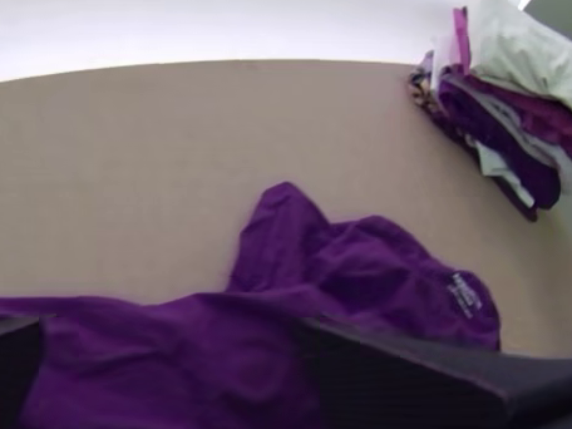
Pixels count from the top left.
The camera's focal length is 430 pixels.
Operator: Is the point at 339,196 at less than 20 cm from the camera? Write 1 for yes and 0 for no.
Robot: 0
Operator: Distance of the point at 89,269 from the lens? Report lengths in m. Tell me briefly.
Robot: The estimated depth of the point at 89,269 from the camera is 0.315 m.
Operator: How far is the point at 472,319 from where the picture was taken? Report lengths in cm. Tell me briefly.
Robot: The point at 472,319 has a depth from the camera of 42.5 cm.
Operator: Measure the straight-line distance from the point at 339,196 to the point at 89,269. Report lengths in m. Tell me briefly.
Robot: A string stretched from the point at 339,196 to the point at 89,269 would measure 0.280 m.
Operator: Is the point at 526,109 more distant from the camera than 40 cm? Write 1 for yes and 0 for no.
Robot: 1
